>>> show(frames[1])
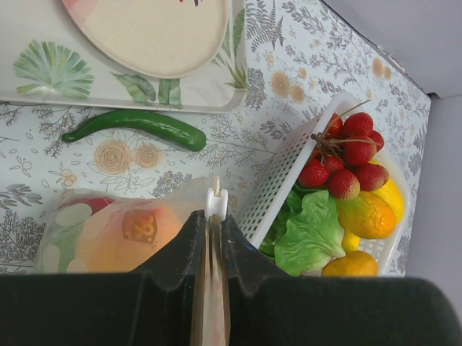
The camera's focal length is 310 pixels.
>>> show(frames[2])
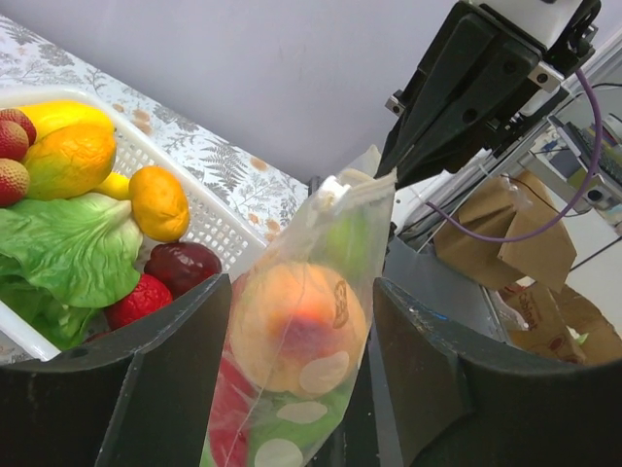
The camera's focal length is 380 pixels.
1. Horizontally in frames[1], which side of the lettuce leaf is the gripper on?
left
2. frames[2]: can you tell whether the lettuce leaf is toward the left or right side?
left
